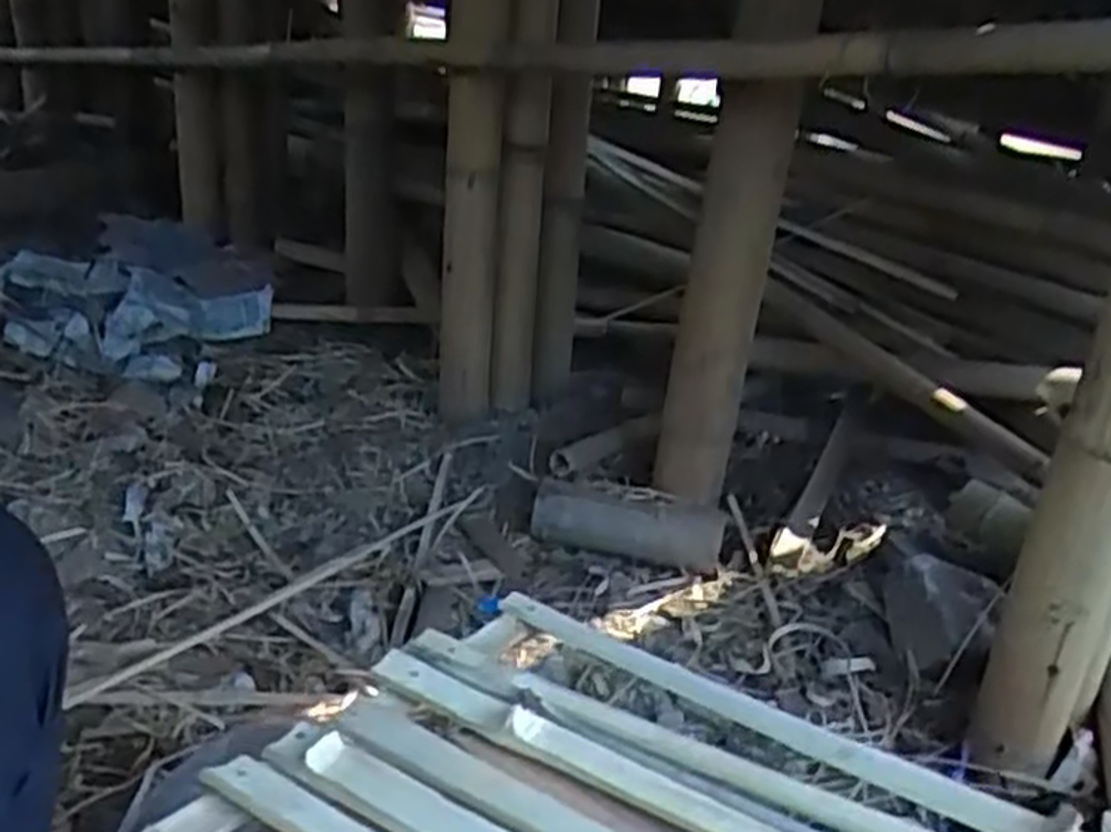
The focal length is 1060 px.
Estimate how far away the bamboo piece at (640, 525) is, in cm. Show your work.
Edge pixels: (533, 505), (722, 543)
Physical size ≈ 26.5 cm
Size in pixels = √((722 - 533)² + (543 - 505)²) = 193 px
Distance from the camera = focal length × physical size / size in pixels = 1060 × 26.5 / 193 = 145.5 cm
